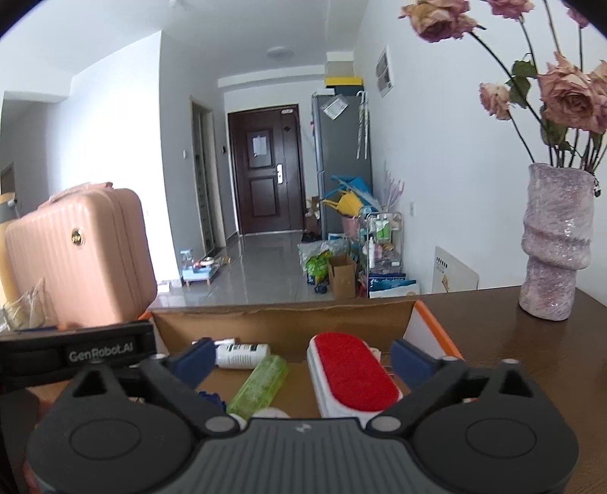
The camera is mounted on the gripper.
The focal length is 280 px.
Prompt: What depth would a depth sensor at the camera report for the red-topped white brush at 350,374?
Response: 19.4 cm.

Prompt: If I drew a straight line from the orange-edged cardboard box at 280,323 to the red-topped white brush at 350,374, how long would it be?
Response: 13.7 cm.

Prompt: How far away from the viewer does the orange-edged cardboard box at 280,323 sit?
Response: 31.6 cm.

Prompt: Compute the depth difference, point 373,133 minus point 231,360.
Response: 211.9 cm.

Prompt: Need to know the nearer one: point 370,217 or point 434,246.
Response: Point 434,246.

Prompt: Judging from the image, how far is point 434,246 from point 250,311?
Response: 128.8 cm.

Prompt: Please tell me whether point 146,167 or point 250,311 is farther from the camera.
Response: Point 146,167.

Prompt: What is the direct line distance between point 146,167 and point 370,217?
Response: 210.4 cm.

